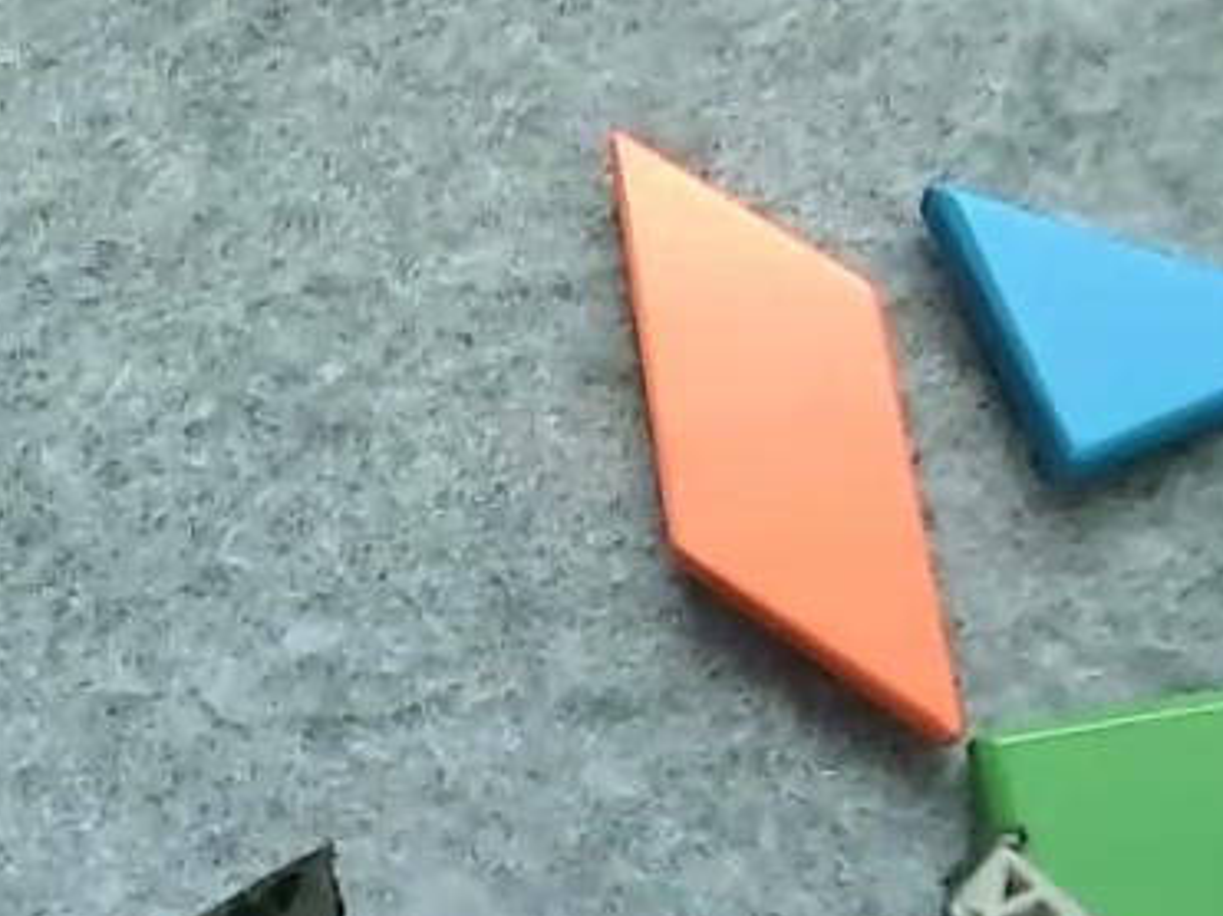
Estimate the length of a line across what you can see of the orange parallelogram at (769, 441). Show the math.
Physical size ≈ 2.4 cm
Opposite edges: (657, 463), (900, 416)
Size in pixels = sqrt((900 - 657)^2 + (463 - 416)^2) = 248 px
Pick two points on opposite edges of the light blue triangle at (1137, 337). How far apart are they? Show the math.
Physical size ≈ 2.3 cm
Opposite edges: (1096, 471), (1164, 254)
Size in pixels = sqrt((1164 - 1096)^2 + (471 - 254)^2) = 227 px
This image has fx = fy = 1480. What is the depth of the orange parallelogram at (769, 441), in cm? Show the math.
Distance = focal length * physical size / size in pixels = 1480 * 2.4 / 248 = 14.3 cm
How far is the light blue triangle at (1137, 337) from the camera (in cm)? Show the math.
Distance = focal length * physical size / size in pixels = 1480 * 2.3 / 227 = 15.0 cm
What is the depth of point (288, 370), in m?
0.174
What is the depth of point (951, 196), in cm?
15.5
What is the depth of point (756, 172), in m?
0.168
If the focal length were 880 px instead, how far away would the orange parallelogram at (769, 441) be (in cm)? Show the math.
Distance = focal length * physical size / size in pixels = 880 * 2.4 / 248 = 8.5 cm
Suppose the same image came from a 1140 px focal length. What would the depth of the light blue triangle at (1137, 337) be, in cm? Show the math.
Distance = focal length * physical size / size in pixels = 1140 * 2.3 / 227 = 11.6 cm
